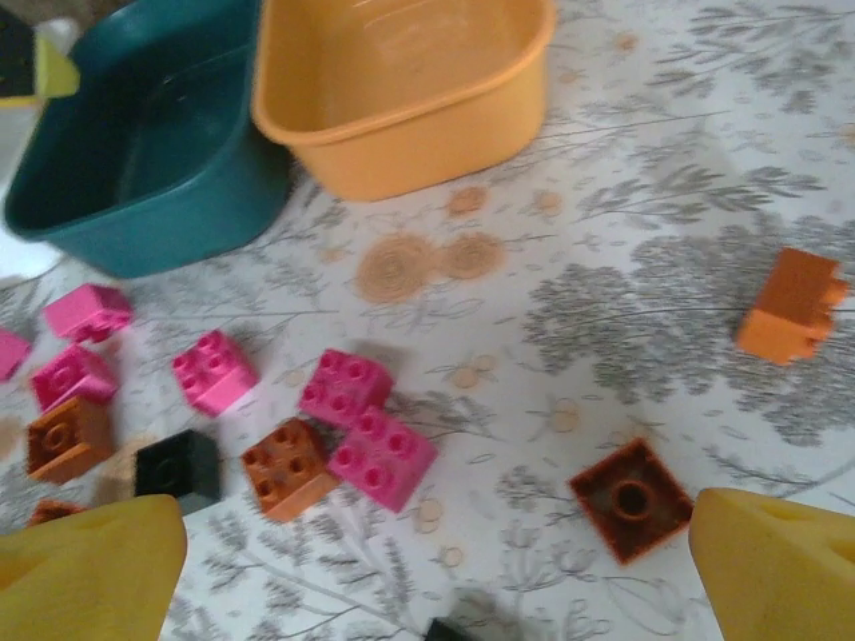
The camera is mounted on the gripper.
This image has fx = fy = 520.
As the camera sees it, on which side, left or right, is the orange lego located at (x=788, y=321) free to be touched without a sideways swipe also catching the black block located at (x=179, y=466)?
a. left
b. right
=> b
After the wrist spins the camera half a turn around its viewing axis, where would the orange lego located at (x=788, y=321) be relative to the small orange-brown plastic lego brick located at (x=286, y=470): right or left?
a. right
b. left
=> b
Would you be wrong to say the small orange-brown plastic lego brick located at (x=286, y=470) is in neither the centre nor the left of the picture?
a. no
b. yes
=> b
